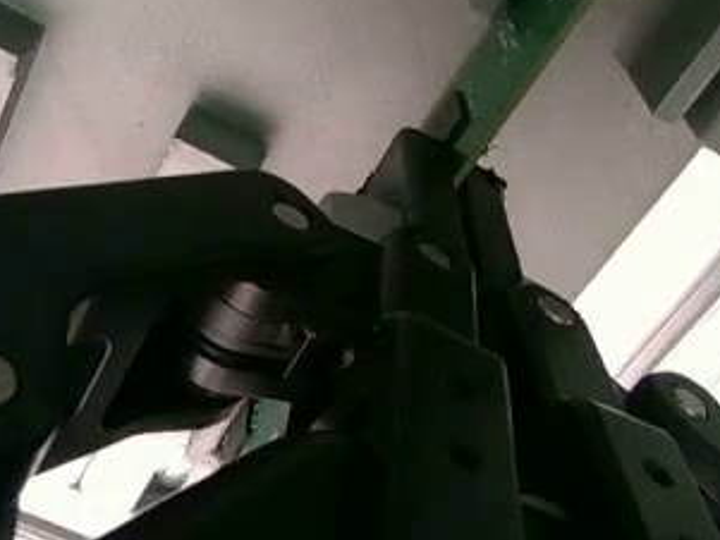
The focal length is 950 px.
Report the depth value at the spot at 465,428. Roughly 8.7cm.
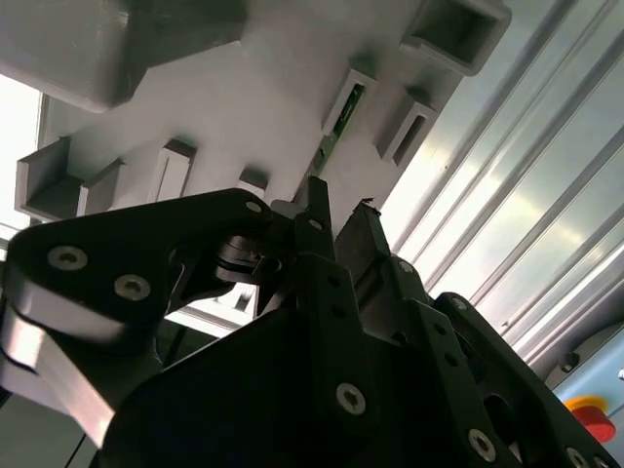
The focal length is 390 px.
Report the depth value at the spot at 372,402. Roughly 6.4cm.
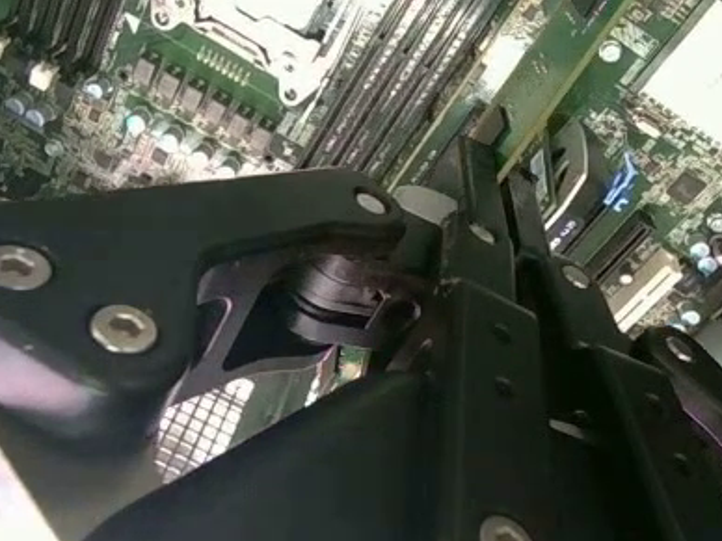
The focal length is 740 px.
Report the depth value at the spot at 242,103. Roughly 30.1cm.
